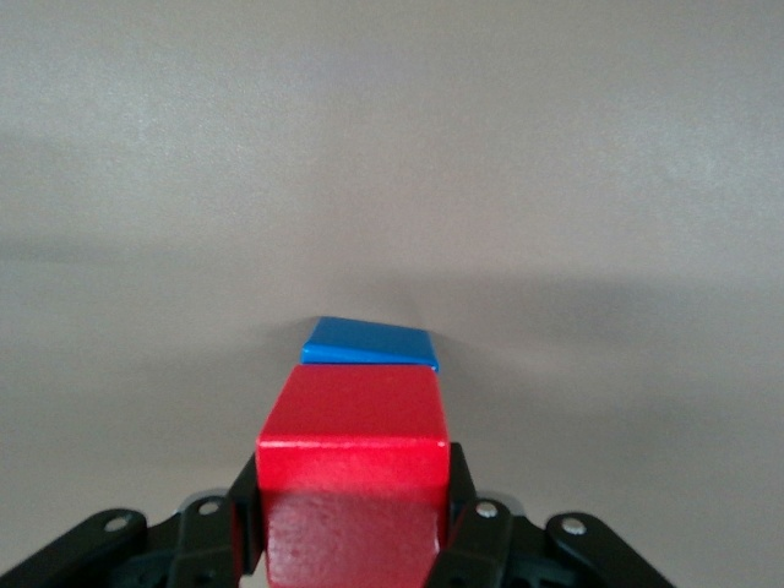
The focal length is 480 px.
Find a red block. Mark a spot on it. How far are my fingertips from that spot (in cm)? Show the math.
Where the fingertips would meet: pixel (363, 468), depth ≈ 16.4 cm
Red block: pixel (352, 450), depth ≈ 12.4 cm
Ahead = object depth − fingertip depth = 12.4 − 16.4 = -4.0 cm
Right of the fingertips ≈ 0.0 cm
Down from the fingertips ≈ -1.9 cm
Straight-line distance = √(ahead² + right² + down²) = √((-4.0)² + 0.0² + (-1.9)²) = 4.4 cm
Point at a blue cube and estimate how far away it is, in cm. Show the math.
Location: (338, 339)
Opposite edges: (308, 339), (433, 346)
Apparent size = √((433 − 308)² + (346 − 339)²) = 125 px
Physical size ≈ 5.1 cm
Distance = focal length × physical size ÷ apparent size = 480 × 5.1 ÷ 125 = 19.6 cm
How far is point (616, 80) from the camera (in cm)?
19.9
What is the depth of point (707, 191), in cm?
20.8
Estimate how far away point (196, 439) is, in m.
0.225
